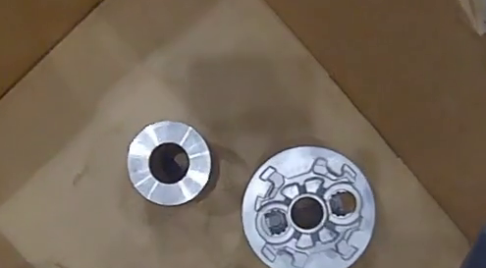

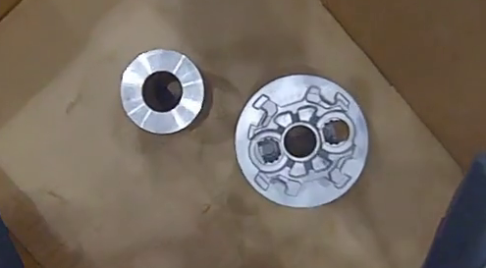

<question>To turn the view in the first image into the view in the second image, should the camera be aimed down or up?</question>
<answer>Down</answer>
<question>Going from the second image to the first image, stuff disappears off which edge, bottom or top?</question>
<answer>Bottom</answer>
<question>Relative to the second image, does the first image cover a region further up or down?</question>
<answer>Up</answer>
